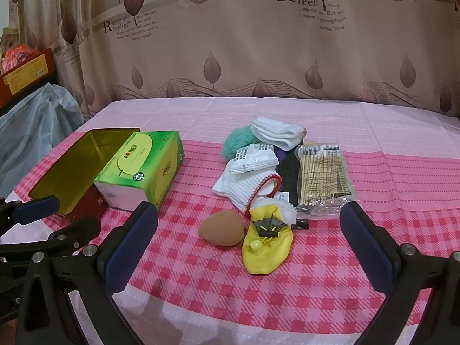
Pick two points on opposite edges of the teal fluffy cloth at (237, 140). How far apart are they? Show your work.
Real size ~ 5.7 cm
Endpoints: (221, 151), (251, 132)
Size in the image = sqrt((251 - 221)**2 + (151 - 132)**2) = 36 px
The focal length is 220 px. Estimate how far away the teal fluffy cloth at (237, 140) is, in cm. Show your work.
Distance = focal length * real size / size in the image = 220 * 5.7 / 36 = 34.8 cm
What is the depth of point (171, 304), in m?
0.170
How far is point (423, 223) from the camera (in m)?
0.209
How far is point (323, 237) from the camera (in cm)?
23.1
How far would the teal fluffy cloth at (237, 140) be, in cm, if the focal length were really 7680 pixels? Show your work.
Distance = focal length * real size / size in the image = 7680 * 5.7 / 36 = 1216.0 cm
